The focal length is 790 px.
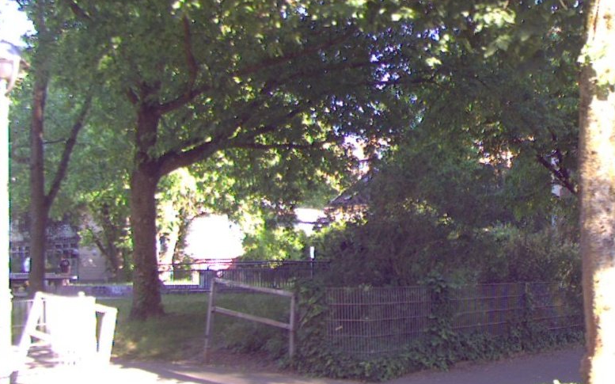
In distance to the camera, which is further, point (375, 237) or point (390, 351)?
point (375, 237)

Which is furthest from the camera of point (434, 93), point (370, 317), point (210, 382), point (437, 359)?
point (434, 93)

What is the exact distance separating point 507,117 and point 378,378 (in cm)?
587

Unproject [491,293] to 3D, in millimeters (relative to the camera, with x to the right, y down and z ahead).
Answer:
(3177, 1663, 13141)

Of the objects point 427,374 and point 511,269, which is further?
point 511,269

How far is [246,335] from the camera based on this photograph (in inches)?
484

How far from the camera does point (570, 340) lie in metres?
13.5

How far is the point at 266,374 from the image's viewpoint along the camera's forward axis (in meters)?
10.3

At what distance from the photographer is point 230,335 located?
12.5 metres

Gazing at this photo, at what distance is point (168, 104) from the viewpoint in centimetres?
1611

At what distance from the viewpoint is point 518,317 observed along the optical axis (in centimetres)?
1246

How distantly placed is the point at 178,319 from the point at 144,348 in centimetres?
225

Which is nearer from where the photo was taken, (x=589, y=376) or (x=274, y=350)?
(x=589, y=376)

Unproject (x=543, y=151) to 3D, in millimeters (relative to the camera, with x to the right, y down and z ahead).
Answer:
(6730, -1133, 21878)

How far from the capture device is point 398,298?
10470 mm

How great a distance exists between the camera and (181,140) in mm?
16587

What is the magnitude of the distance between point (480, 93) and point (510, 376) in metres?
8.60

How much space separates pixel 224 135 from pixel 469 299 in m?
6.13

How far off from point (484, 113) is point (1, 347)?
14085mm

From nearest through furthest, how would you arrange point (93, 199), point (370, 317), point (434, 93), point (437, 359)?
point (437, 359) < point (370, 317) < point (434, 93) < point (93, 199)

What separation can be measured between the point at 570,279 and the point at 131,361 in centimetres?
766

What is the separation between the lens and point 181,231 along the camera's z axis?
156 feet

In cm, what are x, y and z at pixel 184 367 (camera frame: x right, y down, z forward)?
(-172, 241, 1136)
